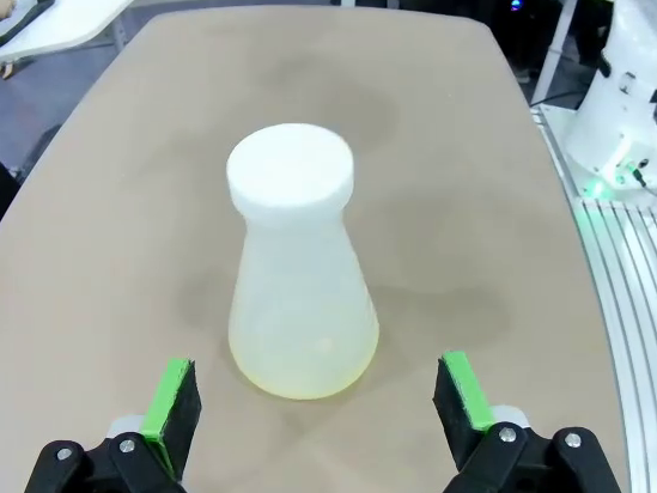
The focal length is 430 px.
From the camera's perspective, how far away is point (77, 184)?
40.3cm

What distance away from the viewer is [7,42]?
2.240ft

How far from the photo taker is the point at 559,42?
4.899 feet

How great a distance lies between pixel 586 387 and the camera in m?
0.28

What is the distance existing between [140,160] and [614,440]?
0.51 m

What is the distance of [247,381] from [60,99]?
240.9 centimetres

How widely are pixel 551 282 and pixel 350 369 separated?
0.20 meters

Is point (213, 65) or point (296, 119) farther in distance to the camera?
point (213, 65)

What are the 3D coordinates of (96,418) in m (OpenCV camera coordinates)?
(-0.164, 0.122, 0.261)

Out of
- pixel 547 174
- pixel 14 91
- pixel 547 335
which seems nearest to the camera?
pixel 547 335

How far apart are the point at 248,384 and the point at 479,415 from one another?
0.21m

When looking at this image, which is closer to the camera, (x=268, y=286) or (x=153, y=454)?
(x=153, y=454)

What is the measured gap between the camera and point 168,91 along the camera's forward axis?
19.95 inches

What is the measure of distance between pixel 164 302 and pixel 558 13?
2.44 metres

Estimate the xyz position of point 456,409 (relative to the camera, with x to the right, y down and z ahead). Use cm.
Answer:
(3.7, 4.7, 11.5)

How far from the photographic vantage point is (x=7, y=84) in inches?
85.72

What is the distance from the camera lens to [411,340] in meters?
0.31

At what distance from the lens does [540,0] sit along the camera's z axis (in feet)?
6.31

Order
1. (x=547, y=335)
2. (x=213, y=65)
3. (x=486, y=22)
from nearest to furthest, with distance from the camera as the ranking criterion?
1. (x=547, y=335)
2. (x=213, y=65)
3. (x=486, y=22)

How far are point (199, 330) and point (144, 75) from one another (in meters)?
0.41

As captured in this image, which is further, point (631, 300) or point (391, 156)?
point (631, 300)

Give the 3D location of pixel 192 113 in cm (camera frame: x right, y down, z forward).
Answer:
(-15.9, -15.6, 47.4)

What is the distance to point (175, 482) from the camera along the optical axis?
0.08 metres
